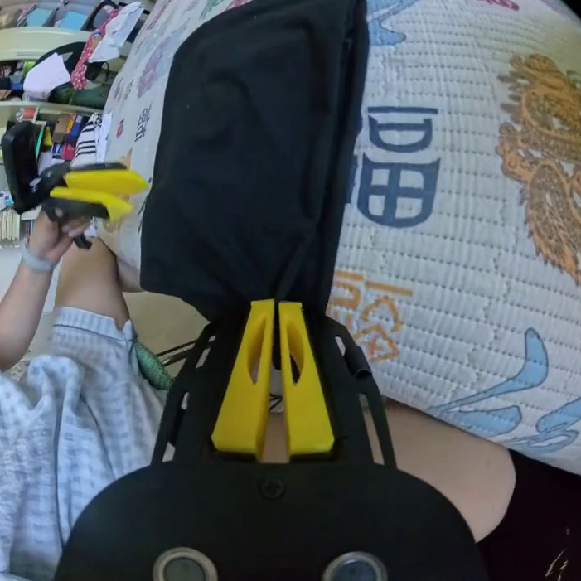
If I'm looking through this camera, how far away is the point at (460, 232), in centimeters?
13.0 centimeters

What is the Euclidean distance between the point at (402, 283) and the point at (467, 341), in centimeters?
6.2 centimeters

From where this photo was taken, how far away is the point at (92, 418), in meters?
0.229 meters

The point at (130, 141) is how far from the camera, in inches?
16.0 inches

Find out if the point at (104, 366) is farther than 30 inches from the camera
No

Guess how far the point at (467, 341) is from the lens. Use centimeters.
13.0 centimeters

